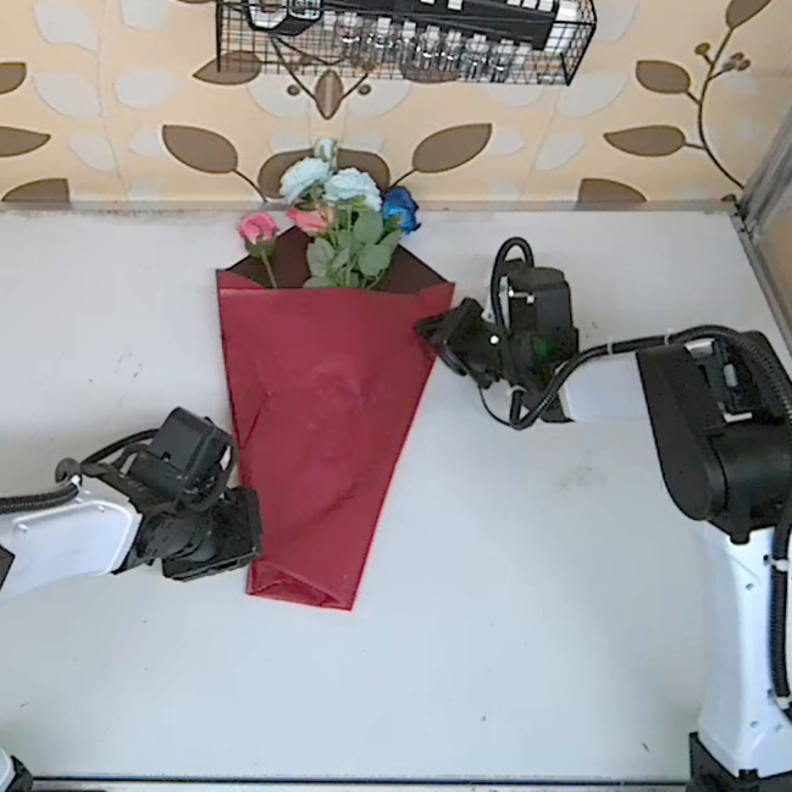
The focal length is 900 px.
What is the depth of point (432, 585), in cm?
90.0
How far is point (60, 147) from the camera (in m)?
1.197
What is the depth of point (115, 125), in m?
1.161
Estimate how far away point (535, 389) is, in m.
0.862
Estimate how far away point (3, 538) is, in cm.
51.4
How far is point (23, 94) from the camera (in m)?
1.128
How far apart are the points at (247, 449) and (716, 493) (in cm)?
49.5
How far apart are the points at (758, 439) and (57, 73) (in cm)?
85.9
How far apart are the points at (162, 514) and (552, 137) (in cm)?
76.0
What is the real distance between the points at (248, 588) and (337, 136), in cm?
58.9
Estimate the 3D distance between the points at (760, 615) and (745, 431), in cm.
12.7
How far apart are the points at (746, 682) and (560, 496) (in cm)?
33.1
